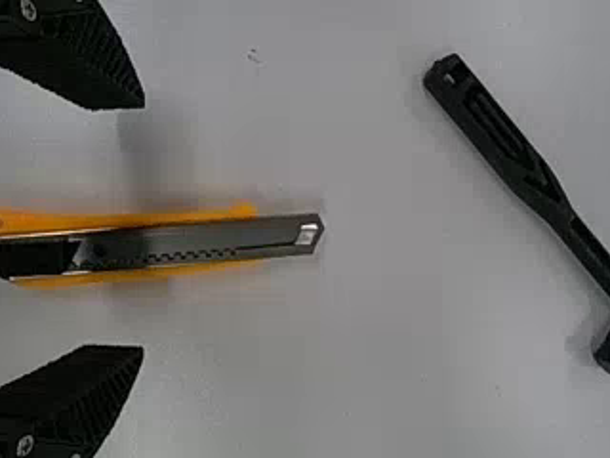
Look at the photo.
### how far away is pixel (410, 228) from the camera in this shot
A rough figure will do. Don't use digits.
two hundred twenty-one millimetres

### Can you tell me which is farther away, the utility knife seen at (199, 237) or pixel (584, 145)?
pixel (584, 145)

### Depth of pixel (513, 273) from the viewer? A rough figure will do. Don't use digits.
two hundred thirty-four millimetres

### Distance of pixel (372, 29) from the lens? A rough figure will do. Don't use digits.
two hundred eleven millimetres

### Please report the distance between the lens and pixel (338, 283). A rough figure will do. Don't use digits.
two hundred fifteen millimetres

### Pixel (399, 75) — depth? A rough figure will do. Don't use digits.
two hundred fifteen millimetres

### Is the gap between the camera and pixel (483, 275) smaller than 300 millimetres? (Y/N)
Y

